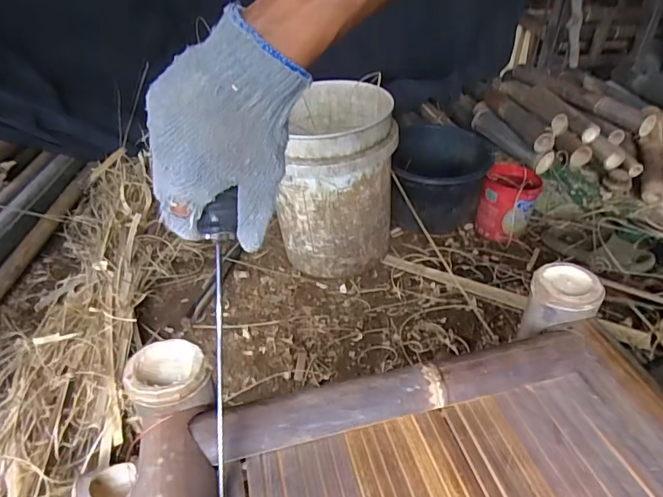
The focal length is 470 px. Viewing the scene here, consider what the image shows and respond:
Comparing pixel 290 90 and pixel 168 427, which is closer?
pixel 290 90

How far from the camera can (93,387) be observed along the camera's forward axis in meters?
0.782

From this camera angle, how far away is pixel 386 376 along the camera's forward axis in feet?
1.410

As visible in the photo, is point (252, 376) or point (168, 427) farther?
point (252, 376)

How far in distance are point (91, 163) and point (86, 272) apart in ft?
1.507

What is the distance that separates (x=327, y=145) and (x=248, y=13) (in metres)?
0.594

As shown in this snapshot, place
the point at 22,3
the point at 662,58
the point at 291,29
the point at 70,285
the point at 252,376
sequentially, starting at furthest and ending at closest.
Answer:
the point at 662,58
the point at 22,3
the point at 70,285
the point at 252,376
the point at 291,29

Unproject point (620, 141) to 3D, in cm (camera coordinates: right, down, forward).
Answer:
(89.9, -33.4, 145.4)

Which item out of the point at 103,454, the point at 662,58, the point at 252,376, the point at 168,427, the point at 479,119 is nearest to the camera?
the point at 168,427

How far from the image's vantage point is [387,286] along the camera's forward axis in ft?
3.534

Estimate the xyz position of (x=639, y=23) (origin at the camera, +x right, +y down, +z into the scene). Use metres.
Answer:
(1.411, -1.032, 2.114)

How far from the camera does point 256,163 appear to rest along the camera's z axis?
305 mm

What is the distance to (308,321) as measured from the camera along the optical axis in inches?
39.53

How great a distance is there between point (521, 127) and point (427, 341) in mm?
856

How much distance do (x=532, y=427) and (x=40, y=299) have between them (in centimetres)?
104.2

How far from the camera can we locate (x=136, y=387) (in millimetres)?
391

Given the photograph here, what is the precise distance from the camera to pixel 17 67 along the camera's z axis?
1.318 m

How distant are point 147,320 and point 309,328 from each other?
0.343 m

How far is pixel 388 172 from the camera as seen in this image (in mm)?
1025

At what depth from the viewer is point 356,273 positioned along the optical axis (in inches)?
43.29

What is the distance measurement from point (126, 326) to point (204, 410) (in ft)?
1.817

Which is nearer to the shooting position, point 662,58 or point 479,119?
point 479,119

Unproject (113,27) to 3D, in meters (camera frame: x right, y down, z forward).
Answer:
(-0.598, -0.609, 1.296)
